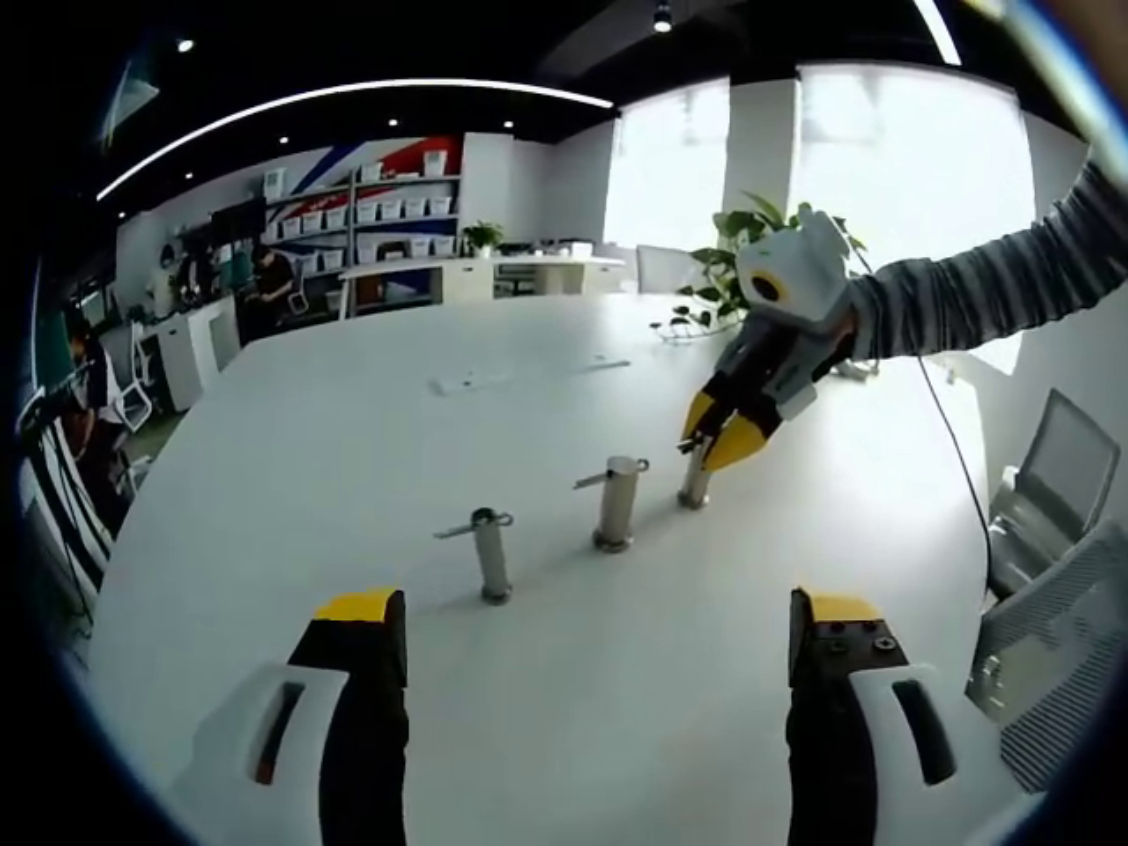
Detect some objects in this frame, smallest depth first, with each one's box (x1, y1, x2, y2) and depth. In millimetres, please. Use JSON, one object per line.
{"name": "green potted plant", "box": [666, 192, 865, 337], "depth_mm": 724}
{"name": "white office chair", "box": [636, 245, 705, 294], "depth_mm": 1648}
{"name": "green potted plant", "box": [462, 220, 504, 257], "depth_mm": 2837}
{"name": "white storage bin", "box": [301, 210, 324, 234], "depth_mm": 3181}
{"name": "white storage bin", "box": [356, 201, 379, 224], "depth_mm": 3510}
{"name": "white storage bin", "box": [321, 249, 344, 271], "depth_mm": 3538}
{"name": "white storage bin", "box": [379, 199, 404, 220], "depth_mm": 3680}
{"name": "white storage bin", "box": [423, 150, 448, 176], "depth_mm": 3721}
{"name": "white storage bin", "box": [411, 236, 430, 257], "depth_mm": 4124}

